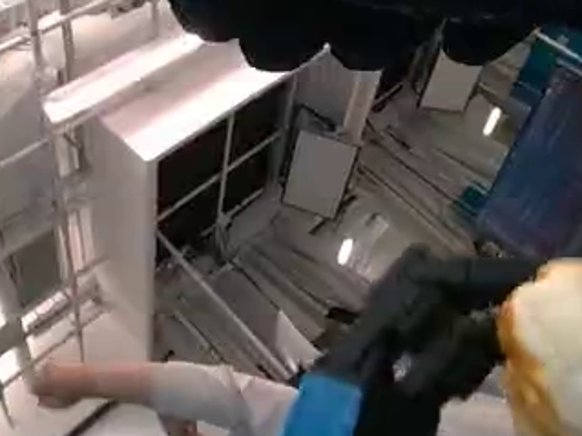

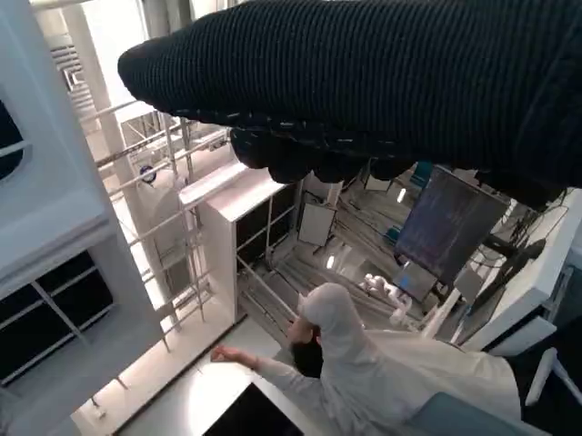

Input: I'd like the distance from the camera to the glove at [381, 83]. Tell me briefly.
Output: Maybe 66 mm.
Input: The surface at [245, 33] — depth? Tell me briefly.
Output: Close to 75 mm.
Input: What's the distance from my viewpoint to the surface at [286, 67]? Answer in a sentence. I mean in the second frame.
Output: The surface at [286, 67] sits about 72 mm away.
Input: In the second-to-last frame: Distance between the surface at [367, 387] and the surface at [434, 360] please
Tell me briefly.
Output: Just about 37 mm.
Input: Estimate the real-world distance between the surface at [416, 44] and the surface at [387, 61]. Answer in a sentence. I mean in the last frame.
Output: I'd say 5 mm.
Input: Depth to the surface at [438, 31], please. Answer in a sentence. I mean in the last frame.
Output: That's 60 mm.
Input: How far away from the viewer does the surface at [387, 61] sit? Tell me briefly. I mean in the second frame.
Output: Maybe 64 mm.
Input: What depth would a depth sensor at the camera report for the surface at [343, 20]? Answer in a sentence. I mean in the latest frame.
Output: The depth is 67 mm.
